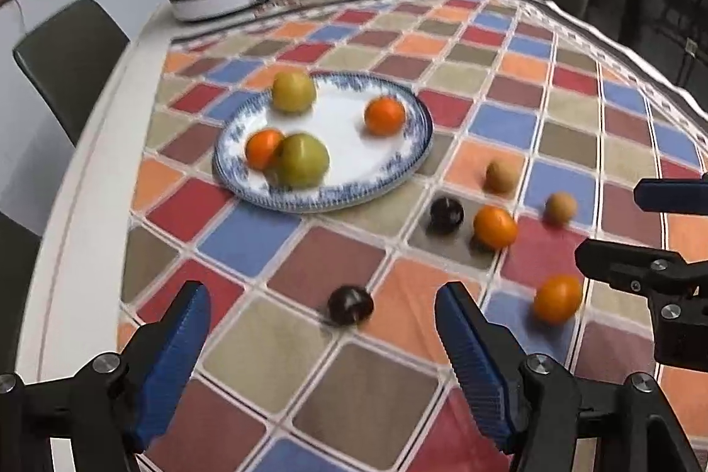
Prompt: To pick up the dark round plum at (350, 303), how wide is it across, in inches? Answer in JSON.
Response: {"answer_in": 1.1}

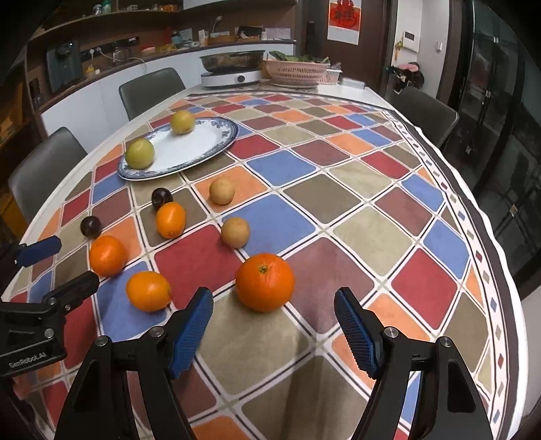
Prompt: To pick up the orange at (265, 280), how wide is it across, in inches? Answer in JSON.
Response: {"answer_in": 1.5}

